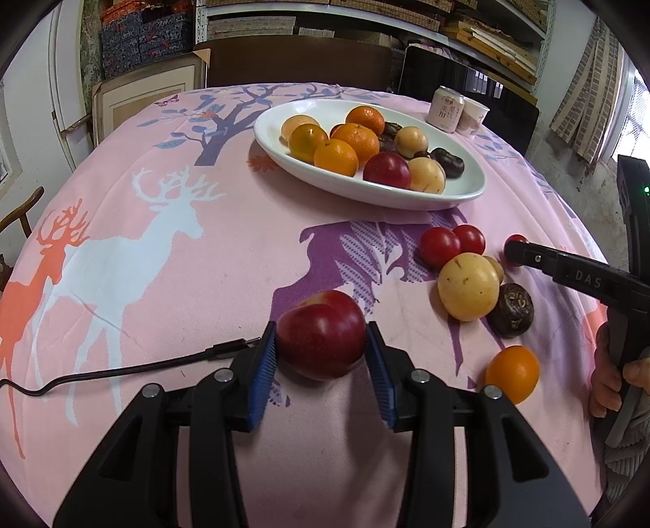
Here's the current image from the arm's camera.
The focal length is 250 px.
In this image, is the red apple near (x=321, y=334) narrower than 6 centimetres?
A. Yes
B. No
A

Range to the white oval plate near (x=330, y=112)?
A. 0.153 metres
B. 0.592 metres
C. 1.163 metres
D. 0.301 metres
D

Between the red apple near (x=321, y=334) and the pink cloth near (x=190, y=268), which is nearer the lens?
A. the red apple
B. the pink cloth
A

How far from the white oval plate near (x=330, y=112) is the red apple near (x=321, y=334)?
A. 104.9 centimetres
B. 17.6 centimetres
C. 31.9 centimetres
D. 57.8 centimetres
C

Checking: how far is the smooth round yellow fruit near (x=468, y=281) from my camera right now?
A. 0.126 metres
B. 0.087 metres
A

